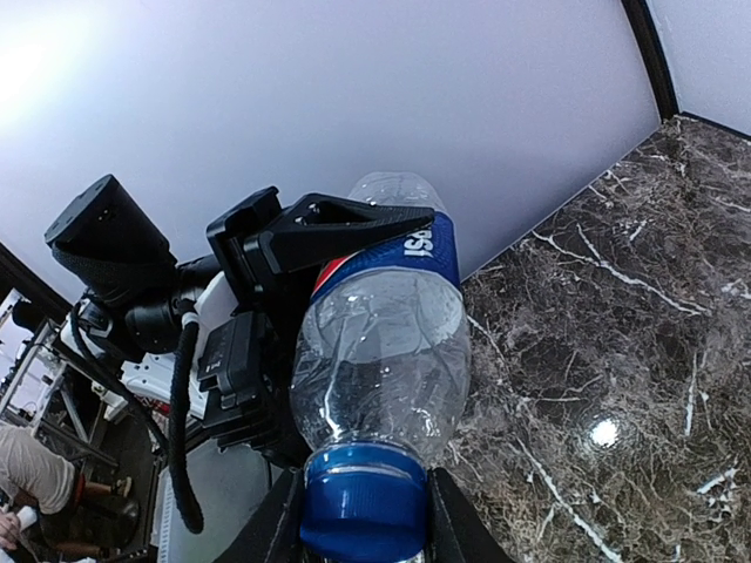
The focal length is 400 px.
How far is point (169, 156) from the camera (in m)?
0.458
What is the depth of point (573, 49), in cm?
46.7
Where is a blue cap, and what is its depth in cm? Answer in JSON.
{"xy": [366, 495], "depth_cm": 7.7}
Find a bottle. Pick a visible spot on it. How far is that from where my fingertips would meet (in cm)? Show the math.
Where the fingertips would meet: pixel (366, 486), depth ≈ 9.4 cm
Bottle: pixel (379, 389), depth ≈ 11.0 cm
Ahead = object depth - fingertip depth = 11.0 - 9.4 = 1.6 cm
Right of the fingertips ≈ 0.4 cm
Down from the fingertips ≈ -2.2 cm
Distance = √(ahead² + right² + down²) = √(1.6² + 0.4² + (-2.2)²) = 2.7 cm
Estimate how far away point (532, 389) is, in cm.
40.1
